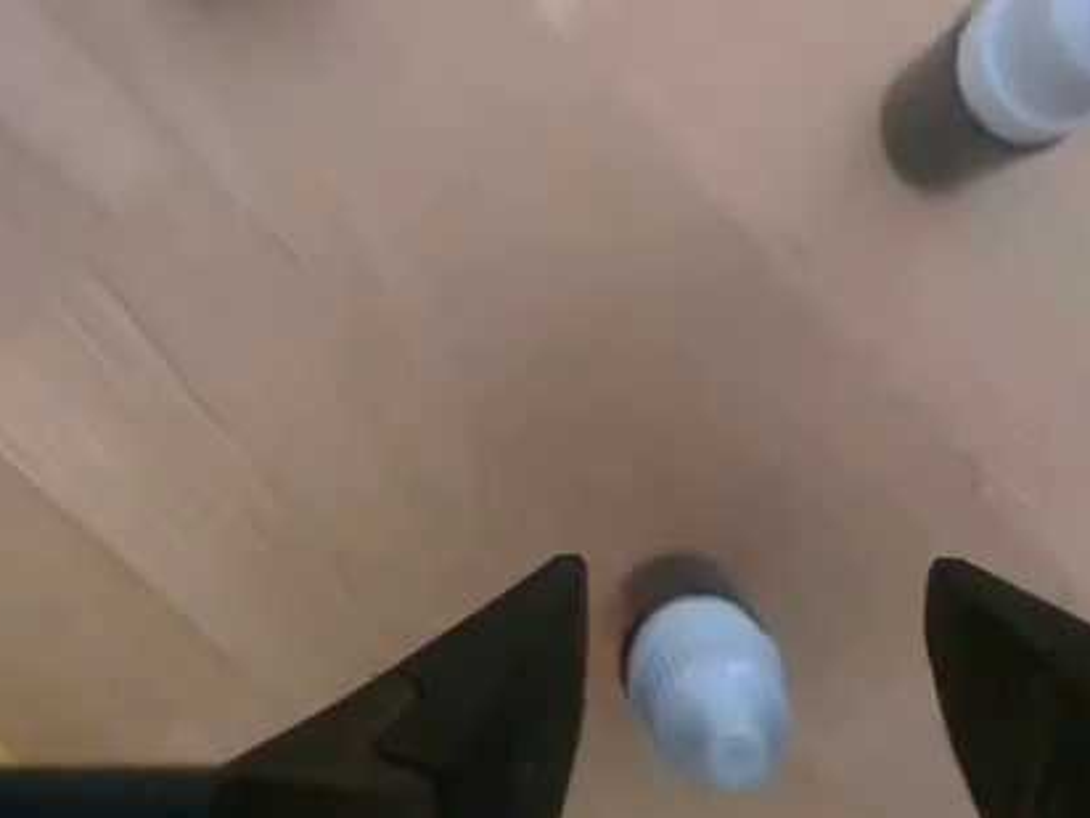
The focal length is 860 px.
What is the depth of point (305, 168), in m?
0.112
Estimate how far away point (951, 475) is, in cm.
12.5
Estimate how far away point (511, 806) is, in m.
0.081
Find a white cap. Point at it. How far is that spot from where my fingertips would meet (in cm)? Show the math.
Where the fingertips would meet: at (755, 623), depth ≈ 10.9 cm
White cap: at (707, 679), depth ≈ 8.9 cm
Ahead = object depth − fingertip depth = 8.9 − 10.9 = -2.0 cm
Right of the fingertips ≈ -0.7 cm
Down from the fingertips ≈ 0.2 cm
Distance = √(ahead² + right² + down²) = √((-2.0)² + (-0.7)² + 0.2²) = 2.1 cm
